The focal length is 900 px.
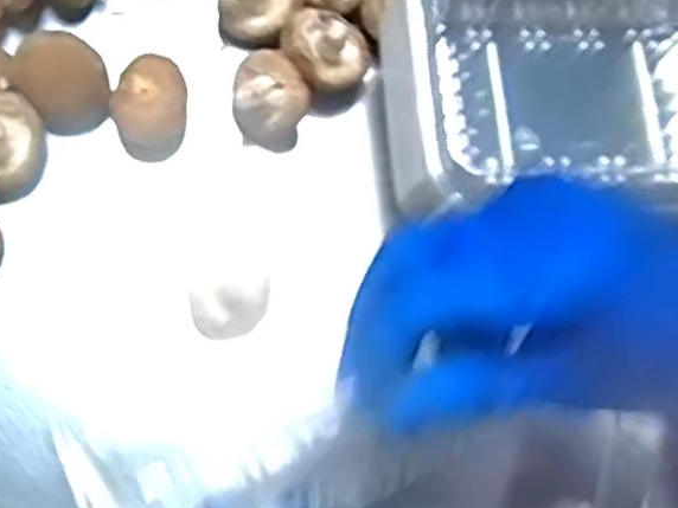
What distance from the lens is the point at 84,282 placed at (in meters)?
0.488

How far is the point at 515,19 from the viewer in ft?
1.606

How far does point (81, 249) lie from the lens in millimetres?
494

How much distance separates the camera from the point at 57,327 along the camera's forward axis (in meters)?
0.473

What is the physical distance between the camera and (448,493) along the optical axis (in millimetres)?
483

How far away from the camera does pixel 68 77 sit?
45.4 centimetres

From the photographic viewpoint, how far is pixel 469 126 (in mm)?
462

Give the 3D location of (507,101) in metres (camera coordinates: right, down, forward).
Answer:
(0.080, -0.078, 0.471)

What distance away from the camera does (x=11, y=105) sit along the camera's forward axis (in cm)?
45.1

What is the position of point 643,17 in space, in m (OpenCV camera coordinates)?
(0.155, -0.127, 0.506)

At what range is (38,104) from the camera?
0.460 meters
